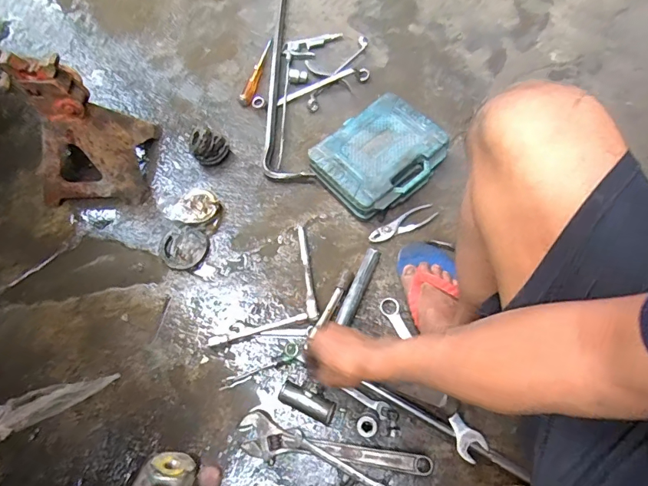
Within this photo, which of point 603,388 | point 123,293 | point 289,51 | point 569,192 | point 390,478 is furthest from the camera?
point 289,51

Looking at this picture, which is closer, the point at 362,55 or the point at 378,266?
the point at 378,266

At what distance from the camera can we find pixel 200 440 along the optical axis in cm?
68.4

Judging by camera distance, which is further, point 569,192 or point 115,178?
point 115,178

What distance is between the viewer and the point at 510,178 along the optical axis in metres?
0.38

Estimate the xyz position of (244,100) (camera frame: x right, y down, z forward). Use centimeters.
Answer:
(-17.0, -30.3, 92.7)

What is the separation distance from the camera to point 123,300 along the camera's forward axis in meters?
0.76

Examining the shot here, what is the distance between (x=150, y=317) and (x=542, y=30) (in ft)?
3.53

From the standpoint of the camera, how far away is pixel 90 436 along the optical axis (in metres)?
0.68

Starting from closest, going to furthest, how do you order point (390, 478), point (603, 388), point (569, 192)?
point (603, 388), point (569, 192), point (390, 478)

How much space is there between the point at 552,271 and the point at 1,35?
4.042 ft

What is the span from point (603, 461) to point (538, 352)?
0.328ft

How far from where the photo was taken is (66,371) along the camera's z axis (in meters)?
0.70

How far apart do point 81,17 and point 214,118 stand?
0.43 m

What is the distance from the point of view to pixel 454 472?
663 mm

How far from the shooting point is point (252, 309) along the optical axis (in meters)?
0.76

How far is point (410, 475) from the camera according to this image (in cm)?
65.8

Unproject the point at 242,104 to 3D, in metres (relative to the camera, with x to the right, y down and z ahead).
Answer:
(-0.176, -0.299, 0.933)

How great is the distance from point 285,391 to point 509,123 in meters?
0.51

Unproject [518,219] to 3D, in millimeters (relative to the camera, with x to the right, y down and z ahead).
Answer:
(173, -21, 387)

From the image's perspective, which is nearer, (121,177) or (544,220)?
(544,220)

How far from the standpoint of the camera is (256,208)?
848 mm

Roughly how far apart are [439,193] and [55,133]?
2.297 feet
